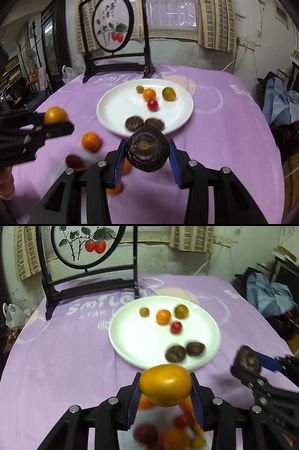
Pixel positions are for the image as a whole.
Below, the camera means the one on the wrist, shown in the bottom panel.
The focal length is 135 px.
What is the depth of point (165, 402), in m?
0.091
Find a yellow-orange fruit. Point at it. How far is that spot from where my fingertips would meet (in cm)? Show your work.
Where the fingertips would meet: pixel (164, 376), depth ≈ 13.1 cm
Yellow-orange fruit: pixel (165, 387), depth ≈ 9.0 cm
Ahead = object depth − fingertip depth = 9.0 − 13.1 = -4.1 cm
Right of the fingertips ≈ 0.1 cm
Down from the fingertips ≈ -0.3 cm
Total distance = √(ahead² + right² + down²) = √((-4.1)² + 0.1² + (-0.3)²) = 4.1 cm
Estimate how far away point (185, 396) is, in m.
0.095
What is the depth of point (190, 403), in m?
0.188
